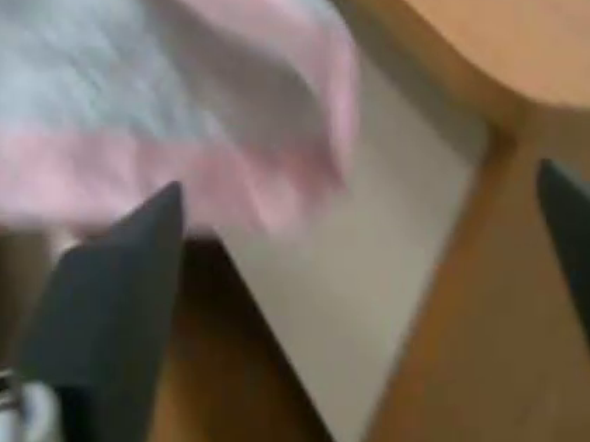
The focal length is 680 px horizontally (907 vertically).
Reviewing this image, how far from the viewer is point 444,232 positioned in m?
0.300

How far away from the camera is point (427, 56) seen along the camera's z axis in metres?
0.273

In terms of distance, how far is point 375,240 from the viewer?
0.329 meters

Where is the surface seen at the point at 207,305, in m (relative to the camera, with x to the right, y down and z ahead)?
(-0.092, 0.066, 0.739)

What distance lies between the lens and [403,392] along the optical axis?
0.331 metres

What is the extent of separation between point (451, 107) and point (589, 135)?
0.208 ft

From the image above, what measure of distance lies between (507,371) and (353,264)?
10.1 centimetres

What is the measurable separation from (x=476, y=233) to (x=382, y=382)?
78 millimetres

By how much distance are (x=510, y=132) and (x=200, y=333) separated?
0.497 m

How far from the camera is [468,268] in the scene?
29.9cm

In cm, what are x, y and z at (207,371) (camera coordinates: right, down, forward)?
(-8.5, 10.9, 68.1)

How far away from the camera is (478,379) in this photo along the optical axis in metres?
0.356

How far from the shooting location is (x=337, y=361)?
0.356 metres

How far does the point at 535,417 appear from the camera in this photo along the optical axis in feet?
1.407

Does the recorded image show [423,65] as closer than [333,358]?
Yes

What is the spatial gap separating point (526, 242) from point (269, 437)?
395 millimetres

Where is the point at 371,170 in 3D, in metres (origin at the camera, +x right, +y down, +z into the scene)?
(0.037, -0.019, 0.327)

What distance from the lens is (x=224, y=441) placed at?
63.5cm

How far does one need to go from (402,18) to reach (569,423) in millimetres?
290
